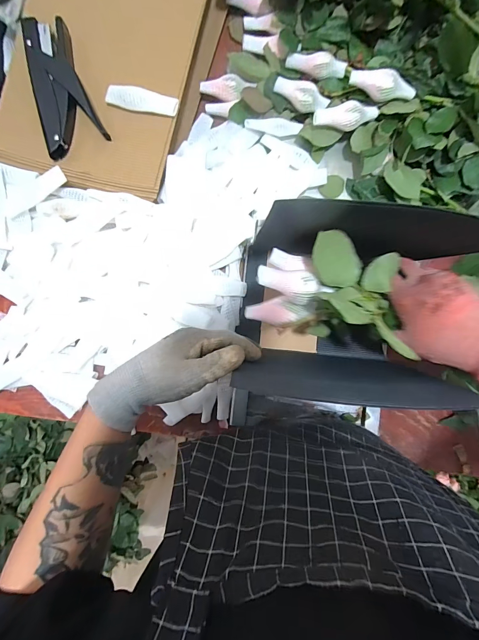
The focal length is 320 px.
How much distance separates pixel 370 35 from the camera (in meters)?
0.46

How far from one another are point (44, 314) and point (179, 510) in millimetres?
352

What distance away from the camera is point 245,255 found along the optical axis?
1.497ft

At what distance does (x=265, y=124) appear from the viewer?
448mm

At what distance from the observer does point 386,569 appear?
0.537 ft

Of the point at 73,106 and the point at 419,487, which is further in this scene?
the point at 73,106

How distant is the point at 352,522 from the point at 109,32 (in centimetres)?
61.7

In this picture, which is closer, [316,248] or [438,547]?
[438,547]

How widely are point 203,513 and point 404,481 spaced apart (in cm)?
14.9

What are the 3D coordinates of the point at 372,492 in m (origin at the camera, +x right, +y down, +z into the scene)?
(0.094, 0.122, 0.225)

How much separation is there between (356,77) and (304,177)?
0.14 meters

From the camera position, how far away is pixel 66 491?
272 millimetres

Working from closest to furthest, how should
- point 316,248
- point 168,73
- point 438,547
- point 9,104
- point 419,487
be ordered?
point 438,547 → point 419,487 → point 316,248 → point 9,104 → point 168,73

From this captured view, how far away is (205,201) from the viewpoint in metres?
0.43

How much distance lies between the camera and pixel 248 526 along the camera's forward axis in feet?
0.66

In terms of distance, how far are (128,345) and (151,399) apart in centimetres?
18.8

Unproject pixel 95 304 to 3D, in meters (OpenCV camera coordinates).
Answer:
(-0.196, -0.021, 0.434)

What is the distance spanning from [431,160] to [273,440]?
45.3 centimetres

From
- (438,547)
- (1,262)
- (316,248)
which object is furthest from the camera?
(1,262)

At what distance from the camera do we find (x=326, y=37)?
470 millimetres

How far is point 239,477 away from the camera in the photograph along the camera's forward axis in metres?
0.24

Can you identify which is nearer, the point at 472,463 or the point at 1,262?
the point at 1,262

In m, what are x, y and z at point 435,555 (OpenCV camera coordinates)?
(0.109, 0.130, 0.176)
